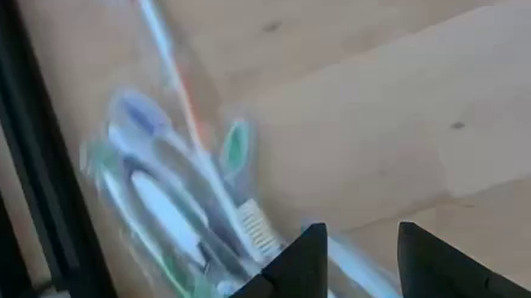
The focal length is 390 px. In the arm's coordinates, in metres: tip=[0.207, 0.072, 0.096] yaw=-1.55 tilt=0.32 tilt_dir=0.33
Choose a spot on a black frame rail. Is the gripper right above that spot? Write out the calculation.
Black frame rail: at (36, 155)
Going straight down, the gripper lands at: (362, 192)
Offset right in the picture ≈ -0.195 m
Offset up in the picture ≈ 0.023 m
Picture right, in the arm's axes = (cos(yaw), sin(yaw)) = (cos(-1.55), sin(-1.55)) = (0.021, -1.000)
Picture up, in the arm's axes = (-sin(yaw), cos(yaw)) = (1.000, 0.021)
Move = offset right × picture right + offset up × picture up = -0.195 × (0.021, -1.000) + 0.023 × (1.000, 0.021) = (0.019, 0.195) m
Target = tip + move = (0.207, 0.072) + (0.019, 0.195) = (0.226, 0.267) m
Distance to move = √(0.019² + 0.195²) = 0.196 m
Lined up (within 0.02 m)? 0.196 ≥ 0.02, so no
